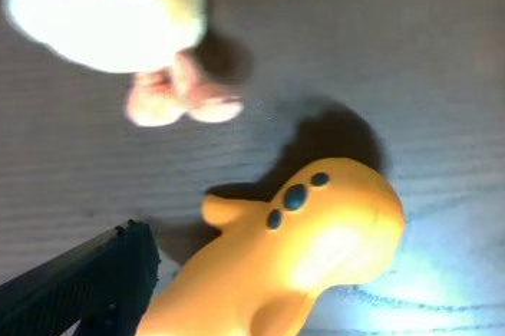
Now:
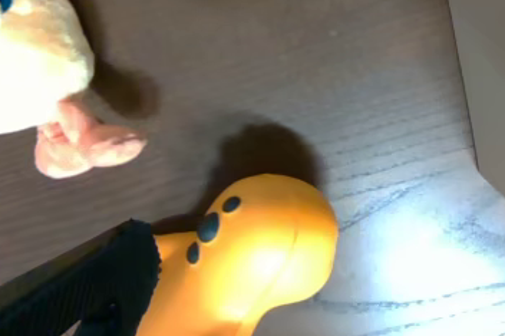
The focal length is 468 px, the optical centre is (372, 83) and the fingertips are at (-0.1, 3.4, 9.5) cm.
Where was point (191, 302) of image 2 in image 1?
[262, 267]
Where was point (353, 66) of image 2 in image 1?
[434, 73]
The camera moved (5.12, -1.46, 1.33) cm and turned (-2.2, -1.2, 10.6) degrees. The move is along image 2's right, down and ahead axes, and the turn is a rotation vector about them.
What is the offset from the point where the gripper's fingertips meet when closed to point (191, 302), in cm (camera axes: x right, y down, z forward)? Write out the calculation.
In image 1: (262, 267)
Lens distortion: small
Corrected for the turn = (262, 267) rotated by (2.2, 1.2, -10.6) degrees = (307, 262)
Shift in x = 307 - 191 = 116 px
Pixels from centre = 307 - 372 = -65 px
Depth = (focal length * move right - pixels from centre * move ahead) / shift = (468 * 5.12 - (-65) * 1.33) / 116 = (2396.16 - (-86.45)) / 116 = 2482.61 / 116 = 21.4 cm
Right of the camera ~ -8.4 cm
Down from the camera ~ 10.2 cm
Offset = (right, down, depth) - fingertips = (-8.4, 10.2, 21.4) - (-0.1, 3.4, 9.5) = (-8.3, 6.8, 11.9) cm
Between the fingers? no
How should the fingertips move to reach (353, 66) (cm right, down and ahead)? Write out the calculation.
In image 1: (434, 73)
Lens distortion: small
Corrected for the turn = (434, 73) rotated by (2.2, 1.2, -10.6) degrees = (440, 43)
Shift in x = 440 - 353 = 87 px
Pixels from centre = 440 - 372 = 68 px
Depth = (focal length * move right - pixels from centre * move ahead) / shift = (468 * 5.12 - 68 * 1.33) / 87 = (2396.16 - 90.44) / 87 = 2305.72 / 87 = 26.5 cm
Right of the camera = (x - centre x) * depth / focal length = (353 - 372) * 26.5 / 468 = -1.1 cm
Down from the camera = (y - centre y) * depth / focal length = (66 - 83) * 26.5 / 468 = -1.0 cm
Offset = (right, down, depth) - fingertips = (-1.1, -1.0, 26.5) - (-0.1, 3.4, 9.5) = (-1.0, -4.4, 17.0) cm
Between the fingers? no
